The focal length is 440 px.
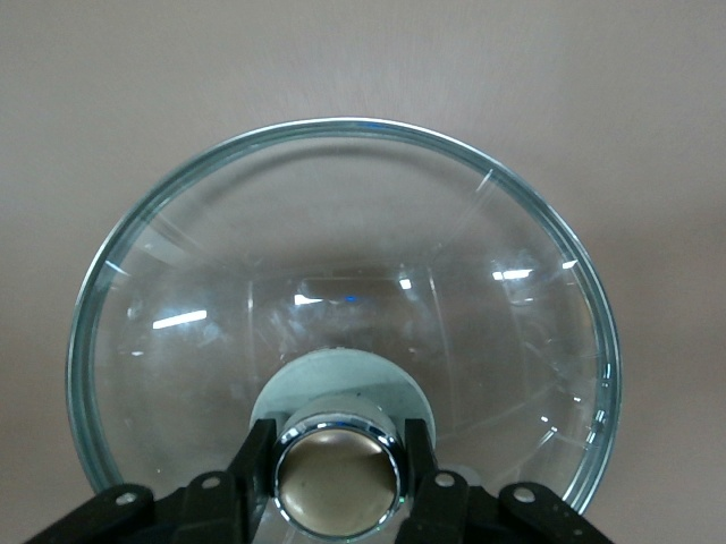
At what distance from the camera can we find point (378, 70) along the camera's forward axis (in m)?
0.199

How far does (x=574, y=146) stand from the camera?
206 mm

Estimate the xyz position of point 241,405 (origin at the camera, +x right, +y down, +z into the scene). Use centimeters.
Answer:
(-6.2, 6.4, 21.8)

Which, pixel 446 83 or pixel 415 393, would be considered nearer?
pixel 415 393

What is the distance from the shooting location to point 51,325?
8.50 inches

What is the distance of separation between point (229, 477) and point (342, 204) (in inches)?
5.09

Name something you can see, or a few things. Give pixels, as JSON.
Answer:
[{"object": "glass dome", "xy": [342, 261]}]

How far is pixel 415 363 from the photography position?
21.9 centimetres

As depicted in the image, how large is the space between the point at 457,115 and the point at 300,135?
0.073m

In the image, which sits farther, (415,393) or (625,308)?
(625,308)

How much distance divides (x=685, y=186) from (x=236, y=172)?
21.4 centimetres

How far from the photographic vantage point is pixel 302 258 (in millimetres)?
212

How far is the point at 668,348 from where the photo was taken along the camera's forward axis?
8.77 inches

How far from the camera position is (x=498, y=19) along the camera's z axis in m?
0.196

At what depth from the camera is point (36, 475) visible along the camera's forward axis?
0.750 ft

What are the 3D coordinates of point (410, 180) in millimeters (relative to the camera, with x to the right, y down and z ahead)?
(21, -45, 208)

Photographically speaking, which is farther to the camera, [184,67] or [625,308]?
[625,308]
